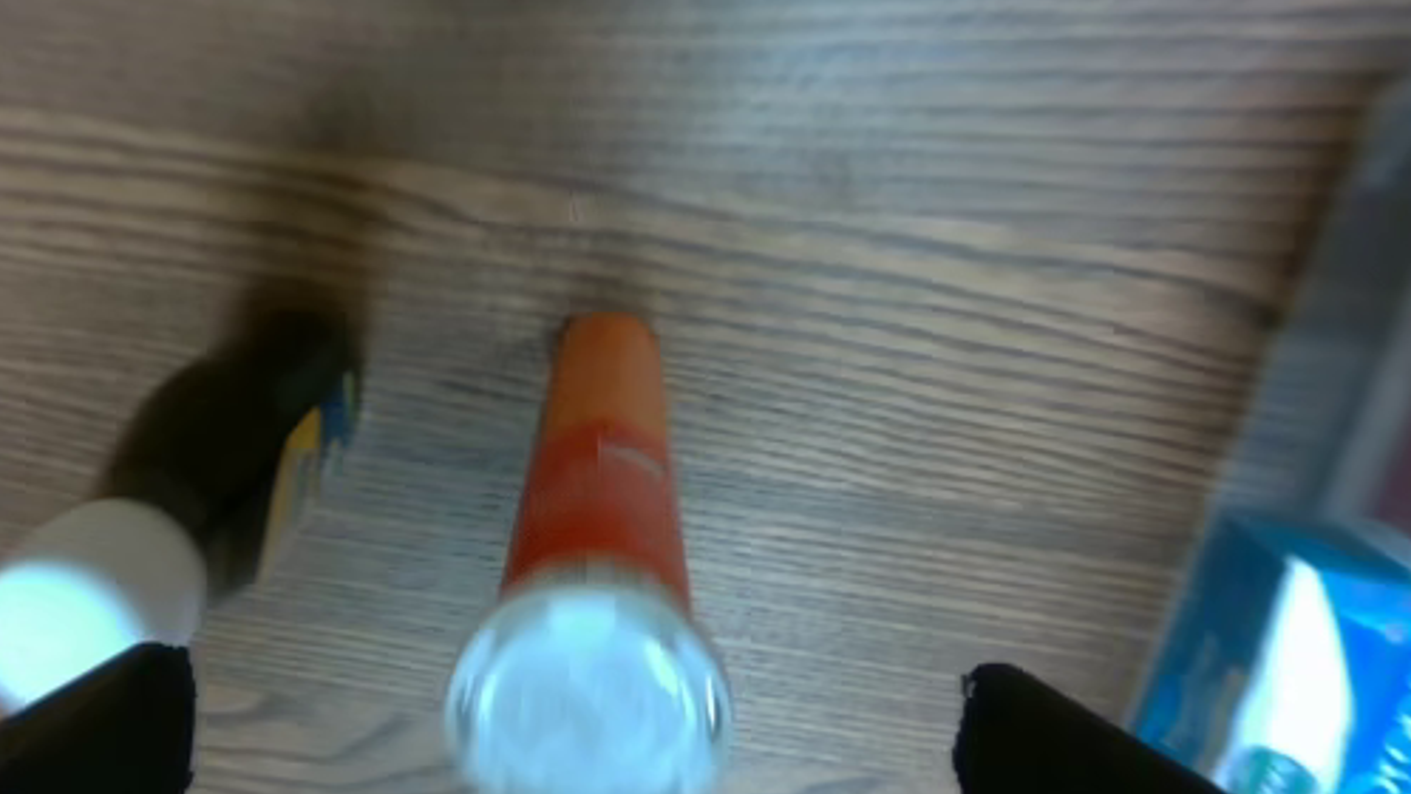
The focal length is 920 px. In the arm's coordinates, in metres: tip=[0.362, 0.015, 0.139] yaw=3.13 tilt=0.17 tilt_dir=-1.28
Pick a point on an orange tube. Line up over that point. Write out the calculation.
Orange tube: at (599, 506)
Going straight down, the gripper lands at: (568, 649)
Error right in the picture ~ 0.003 m
Error up in the picture ~ 0.005 m
Picture right, in the arm's axes = (cos(yaw), sin(yaw)) = (cos(3.13), sin(3.13)) = (-1.000, 0.012)
Picture up, in the arm's axes = (-sin(yaw), cos(yaw)) = (-0.012, -1.000)
Move = error right * picture right + error up * picture up = 0.003 * (-1.000, 0.012) + 0.005 * (-0.012, -1.000) = (-0.003, -0.005) m
New position = tip + move = (0.362, 0.015) + (-0.003, -0.005) = (0.359, 0.010) m
Distance to move = sqrt((-0.003)**2 + (-0.005)**2) = 0.006 m
Lined up before the move (within 0.02 m)? 0.006 < 0.02, so yes
